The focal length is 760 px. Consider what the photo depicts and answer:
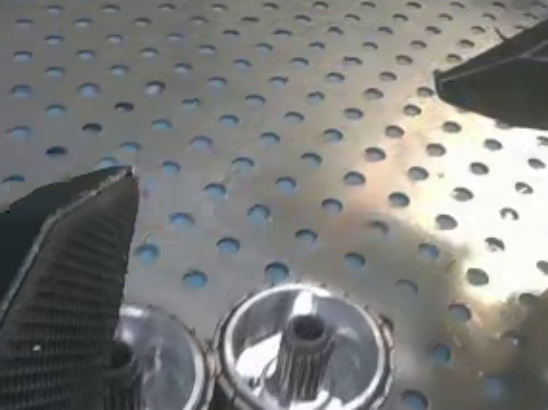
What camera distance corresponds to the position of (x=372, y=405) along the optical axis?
0.14m

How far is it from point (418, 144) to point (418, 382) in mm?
91

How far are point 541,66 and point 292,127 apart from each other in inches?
4.15

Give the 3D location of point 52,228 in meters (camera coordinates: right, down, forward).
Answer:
(-0.023, 0.002, 0.080)

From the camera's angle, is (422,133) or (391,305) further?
(422,133)

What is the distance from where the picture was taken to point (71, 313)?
82mm

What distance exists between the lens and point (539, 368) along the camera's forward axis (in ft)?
0.58

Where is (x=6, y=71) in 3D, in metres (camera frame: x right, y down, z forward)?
(-0.085, -0.043, 0.242)

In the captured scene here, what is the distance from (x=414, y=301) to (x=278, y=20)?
0.14 meters

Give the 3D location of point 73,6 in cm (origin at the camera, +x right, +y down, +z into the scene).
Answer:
(-7.4, -7.3, 27.6)

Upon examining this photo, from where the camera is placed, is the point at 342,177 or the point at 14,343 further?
the point at 342,177

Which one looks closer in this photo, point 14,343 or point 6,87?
point 14,343

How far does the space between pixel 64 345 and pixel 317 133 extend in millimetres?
163

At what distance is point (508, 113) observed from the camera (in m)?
0.15

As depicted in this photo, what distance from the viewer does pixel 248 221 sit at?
202 mm

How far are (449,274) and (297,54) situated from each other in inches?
4.25

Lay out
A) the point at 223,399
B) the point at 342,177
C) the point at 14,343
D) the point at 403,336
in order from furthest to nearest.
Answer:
1. the point at 342,177
2. the point at 403,336
3. the point at 223,399
4. the point at 14,343

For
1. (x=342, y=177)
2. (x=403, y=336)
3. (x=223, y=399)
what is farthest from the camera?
(x=342, y=177)

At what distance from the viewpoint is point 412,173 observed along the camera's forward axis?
0.23 meters

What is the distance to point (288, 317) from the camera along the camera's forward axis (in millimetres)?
157

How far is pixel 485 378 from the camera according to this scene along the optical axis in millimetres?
173

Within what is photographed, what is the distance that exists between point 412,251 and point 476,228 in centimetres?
2.3

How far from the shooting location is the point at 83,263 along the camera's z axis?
86 millimetres
